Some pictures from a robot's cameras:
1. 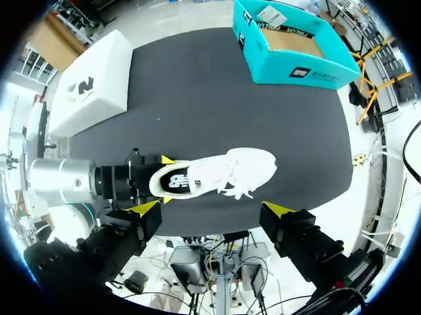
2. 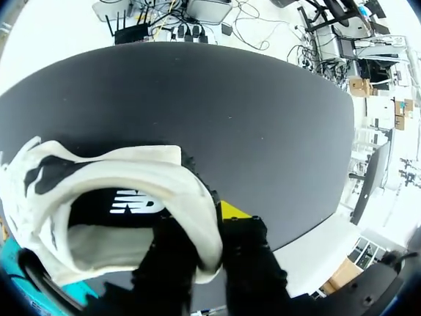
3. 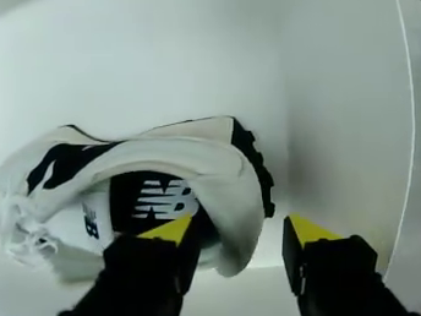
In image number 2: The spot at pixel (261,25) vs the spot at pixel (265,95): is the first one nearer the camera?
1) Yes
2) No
2) No
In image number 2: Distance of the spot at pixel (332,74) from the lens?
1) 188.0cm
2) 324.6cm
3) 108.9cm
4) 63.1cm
3) 108.9cm
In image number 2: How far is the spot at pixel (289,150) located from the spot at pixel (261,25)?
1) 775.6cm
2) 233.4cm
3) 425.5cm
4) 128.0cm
4) 128.0cm
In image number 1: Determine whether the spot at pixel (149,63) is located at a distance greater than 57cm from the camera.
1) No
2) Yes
1) No
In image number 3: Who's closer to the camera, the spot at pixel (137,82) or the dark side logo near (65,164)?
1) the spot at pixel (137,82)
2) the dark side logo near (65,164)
2) the dark side logo near (65,164)
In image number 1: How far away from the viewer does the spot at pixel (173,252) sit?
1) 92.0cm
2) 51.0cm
1) 92.0cm
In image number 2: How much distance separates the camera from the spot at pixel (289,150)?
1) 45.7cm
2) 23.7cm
2) 23.7cm
